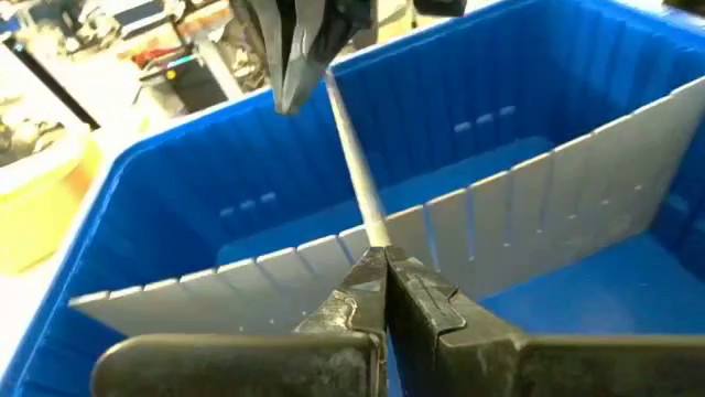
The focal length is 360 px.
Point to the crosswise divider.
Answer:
(375, 234)

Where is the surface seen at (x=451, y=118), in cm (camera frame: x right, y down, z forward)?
(9.5, -8.2, 35.4)

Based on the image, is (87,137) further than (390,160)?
Yes

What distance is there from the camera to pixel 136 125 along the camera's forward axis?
33.79 inches

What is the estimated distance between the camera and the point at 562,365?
3.6 cm

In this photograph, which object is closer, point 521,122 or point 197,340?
point 197,340

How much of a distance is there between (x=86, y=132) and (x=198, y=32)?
120.7cm

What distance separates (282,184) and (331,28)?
18.3 centimetres

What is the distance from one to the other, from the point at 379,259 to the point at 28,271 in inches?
29.56

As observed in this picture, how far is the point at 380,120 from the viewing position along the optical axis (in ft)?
1.10

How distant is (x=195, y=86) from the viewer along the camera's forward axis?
6.387 ft

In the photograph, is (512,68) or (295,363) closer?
(295,363)

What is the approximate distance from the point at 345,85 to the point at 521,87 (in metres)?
0.18

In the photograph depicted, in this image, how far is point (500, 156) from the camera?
37.8 centimetres

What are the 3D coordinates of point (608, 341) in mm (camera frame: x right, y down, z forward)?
(25, 14, 35)

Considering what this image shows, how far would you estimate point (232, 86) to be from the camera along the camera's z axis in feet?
6.21

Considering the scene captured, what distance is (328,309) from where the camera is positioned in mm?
67

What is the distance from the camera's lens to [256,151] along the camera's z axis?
335 millimetres
